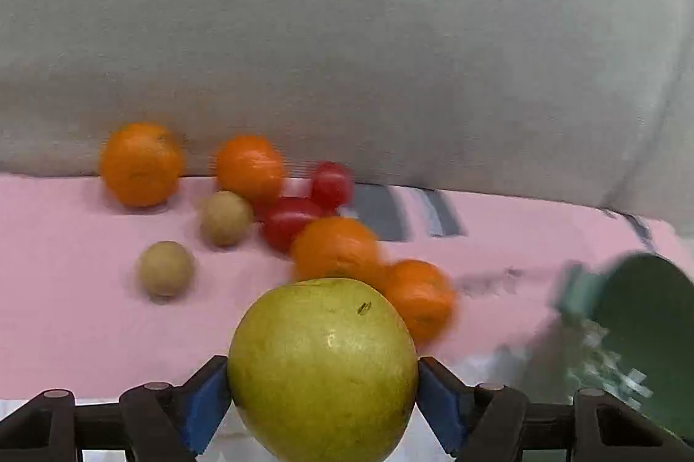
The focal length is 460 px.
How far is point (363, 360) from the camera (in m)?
0.120
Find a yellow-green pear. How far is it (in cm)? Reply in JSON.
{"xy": [321, 374], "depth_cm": 11.8}
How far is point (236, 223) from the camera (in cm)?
22.5
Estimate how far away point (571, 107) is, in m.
0.294
